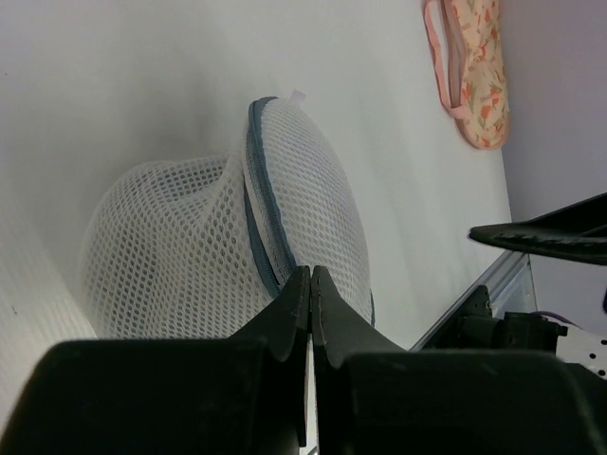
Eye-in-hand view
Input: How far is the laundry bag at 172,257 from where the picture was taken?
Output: 18.9 centimeters
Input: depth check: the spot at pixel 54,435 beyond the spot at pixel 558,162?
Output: no
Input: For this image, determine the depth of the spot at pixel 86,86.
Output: 25.8 centimeters
